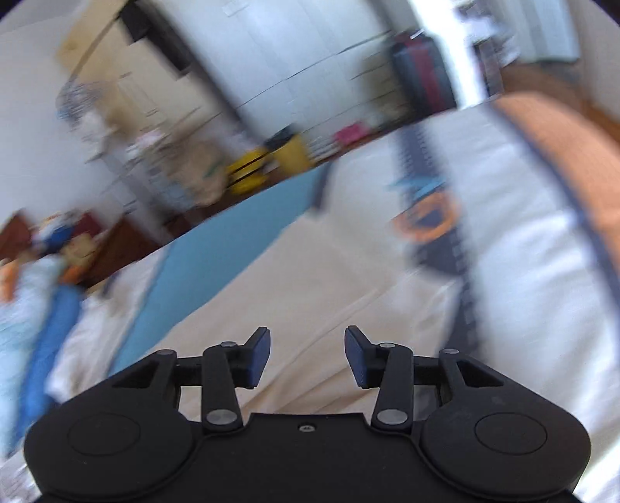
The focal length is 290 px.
Comparing how far the spot at (x=297, y=397) and the spot at (x=324, y=80) are from the camera, the nearer is the spot at (x=297, y=397).
The spot at (x=530, y=360) has a depth from the camera of 0.16m.
Of the spot at (x=319, y=348) and the spot at (x=307, y=144), the one nearer the lens is the spot at (x=319, y=348).
The camera is separated from the spot at (x=211, y=169) by 1.58m.
The z-distance from the camera to the spot at (x=359, y=122) is 1.56m.
